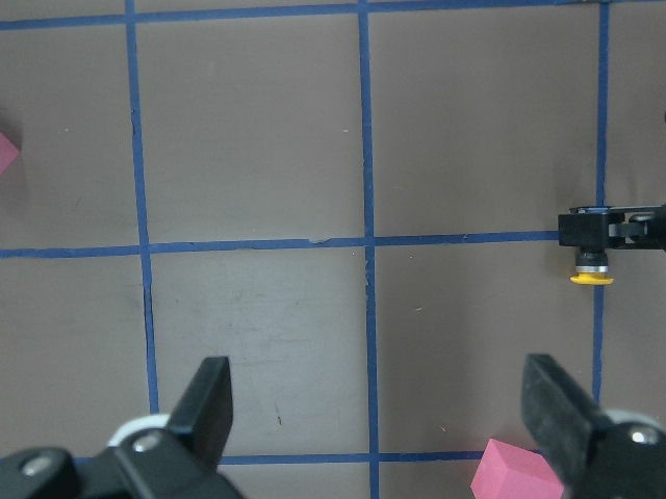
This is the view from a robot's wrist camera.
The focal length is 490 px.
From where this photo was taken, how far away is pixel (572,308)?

approximately 50.8cm

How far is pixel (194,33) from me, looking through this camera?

approximately 49.0cm

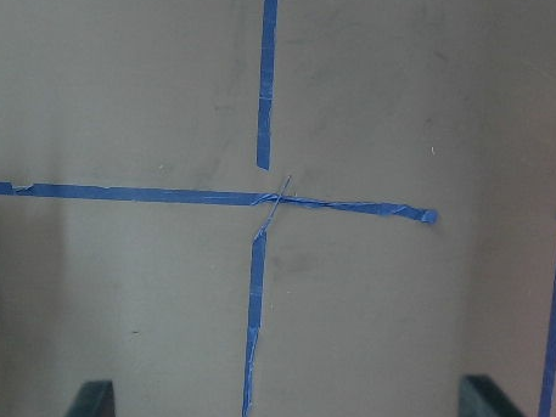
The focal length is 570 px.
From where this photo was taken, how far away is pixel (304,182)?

approximately 42.8cm

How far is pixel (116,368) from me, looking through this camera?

approximately 43.6cm

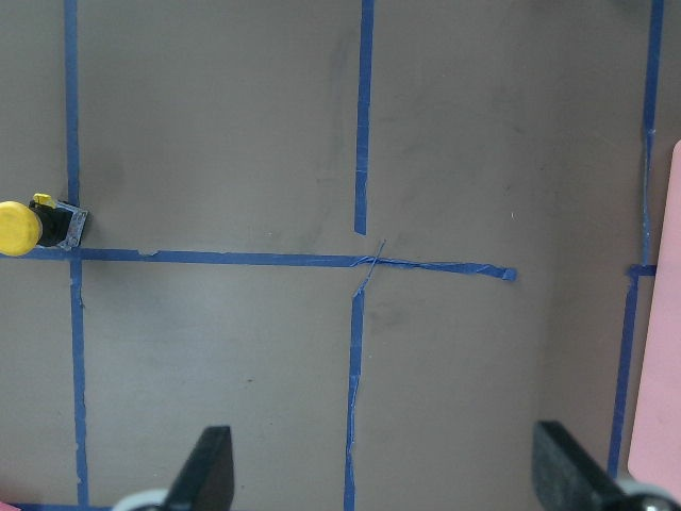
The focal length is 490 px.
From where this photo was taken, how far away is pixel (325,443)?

approximately 43.8cm

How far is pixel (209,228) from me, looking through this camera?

approximately 41.7cm

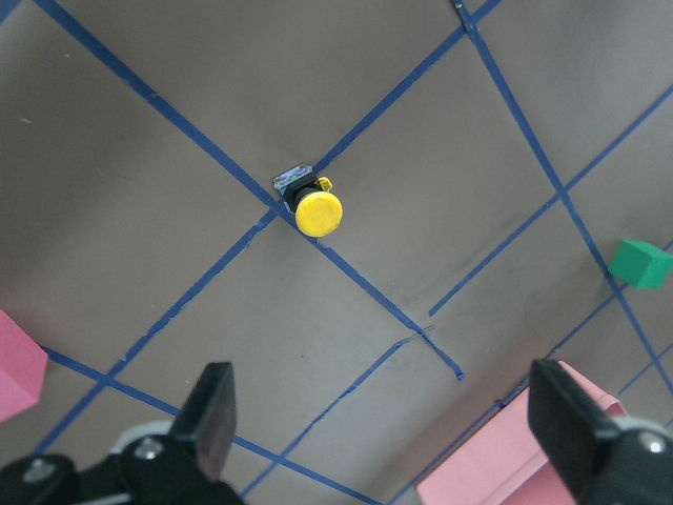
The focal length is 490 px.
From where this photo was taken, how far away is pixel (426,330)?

approximately 59.9cm

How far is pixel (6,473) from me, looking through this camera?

approximately 9.1cm

